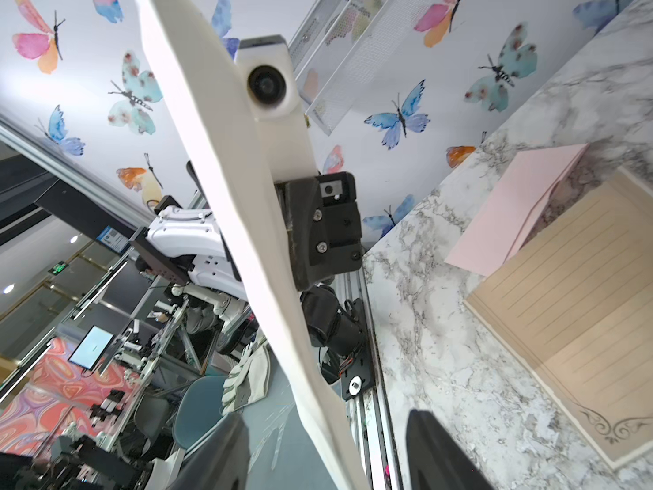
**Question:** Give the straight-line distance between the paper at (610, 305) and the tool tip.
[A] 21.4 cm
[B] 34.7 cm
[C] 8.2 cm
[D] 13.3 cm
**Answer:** [B] 34.7 cm

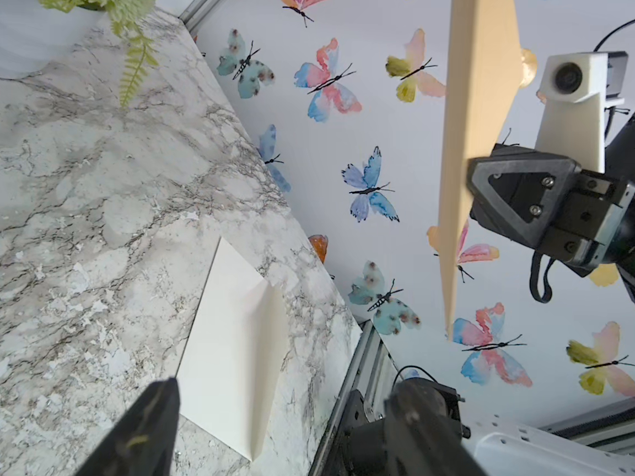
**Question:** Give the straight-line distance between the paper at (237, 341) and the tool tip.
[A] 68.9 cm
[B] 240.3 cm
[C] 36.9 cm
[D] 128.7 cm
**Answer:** [C] 36.9 cm

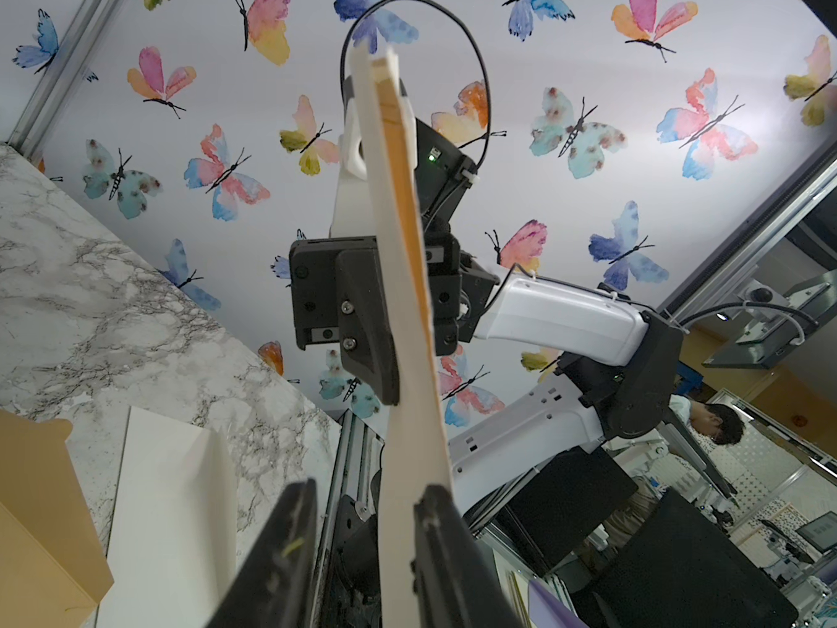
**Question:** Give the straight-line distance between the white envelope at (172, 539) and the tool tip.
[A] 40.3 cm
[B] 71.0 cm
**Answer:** [A] 40.3 cm

